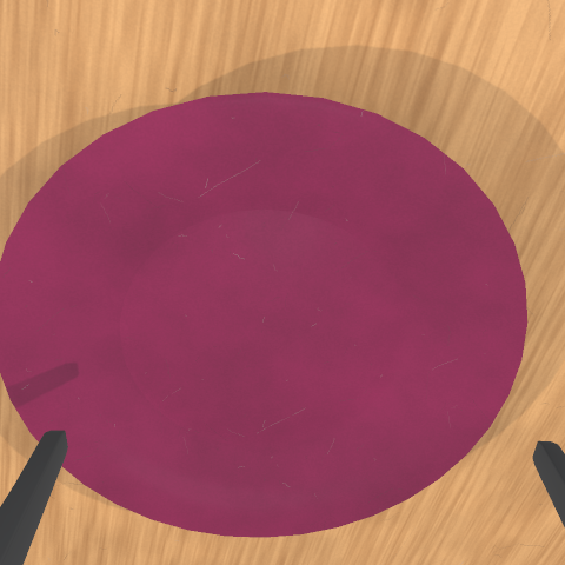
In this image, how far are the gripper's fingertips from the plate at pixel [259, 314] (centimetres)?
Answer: About 10.3 cm
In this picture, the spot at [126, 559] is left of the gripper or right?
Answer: Left
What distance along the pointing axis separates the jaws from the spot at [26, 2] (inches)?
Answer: About 4.0 in
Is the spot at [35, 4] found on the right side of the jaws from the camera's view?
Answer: No
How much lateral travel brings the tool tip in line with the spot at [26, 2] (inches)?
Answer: 3.1 in left
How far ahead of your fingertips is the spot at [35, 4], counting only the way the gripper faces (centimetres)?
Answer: About 10.1 cm
